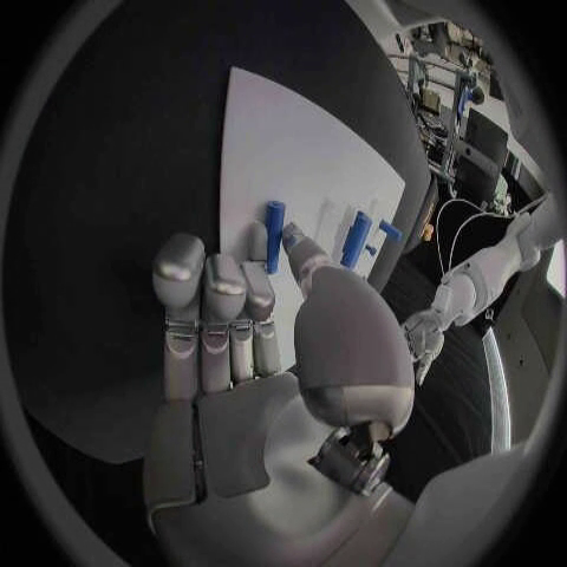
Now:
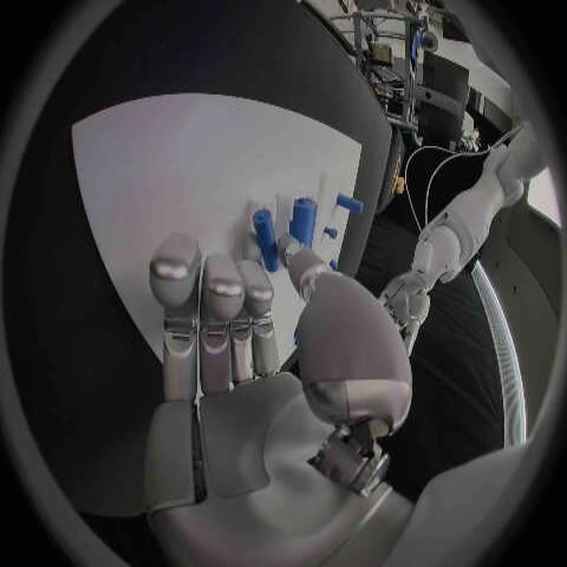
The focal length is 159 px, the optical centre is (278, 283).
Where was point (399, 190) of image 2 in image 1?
[427, 237]
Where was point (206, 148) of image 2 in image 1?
[314, 144]
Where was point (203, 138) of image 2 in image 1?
[314, 137]
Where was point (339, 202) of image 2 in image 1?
[381, 226]
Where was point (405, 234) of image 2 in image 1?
[427, 283]
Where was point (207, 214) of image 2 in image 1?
[301, 193]
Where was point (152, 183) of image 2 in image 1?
[276, 149]
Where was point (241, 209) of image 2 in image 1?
[321, 201]
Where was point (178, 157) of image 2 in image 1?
[297, 141]
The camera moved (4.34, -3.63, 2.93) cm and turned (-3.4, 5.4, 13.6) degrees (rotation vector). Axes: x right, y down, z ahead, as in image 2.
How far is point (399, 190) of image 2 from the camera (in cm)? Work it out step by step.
Match in image 1: (427, 237)
Lens distortion: too large to triangulate
Depth ≈ 149.5 cm
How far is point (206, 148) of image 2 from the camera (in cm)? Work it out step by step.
Match in image 1: (314, 144)
Lens distortion: too large to triangulate
Depth ≈ 8.4 cm
